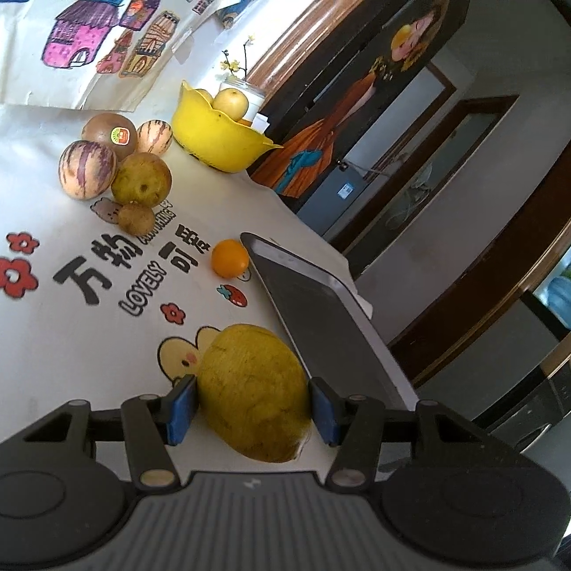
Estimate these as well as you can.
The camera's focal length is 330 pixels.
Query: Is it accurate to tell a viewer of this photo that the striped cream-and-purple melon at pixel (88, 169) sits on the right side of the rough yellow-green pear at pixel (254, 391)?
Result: no
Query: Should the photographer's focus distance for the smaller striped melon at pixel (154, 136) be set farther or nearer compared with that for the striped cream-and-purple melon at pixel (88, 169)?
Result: farther
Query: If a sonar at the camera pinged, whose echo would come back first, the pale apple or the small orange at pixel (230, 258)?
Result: the small orange
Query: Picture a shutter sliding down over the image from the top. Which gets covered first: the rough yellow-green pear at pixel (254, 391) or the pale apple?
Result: the pale apple
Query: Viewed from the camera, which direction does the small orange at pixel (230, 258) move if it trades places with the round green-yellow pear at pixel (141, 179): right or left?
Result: left
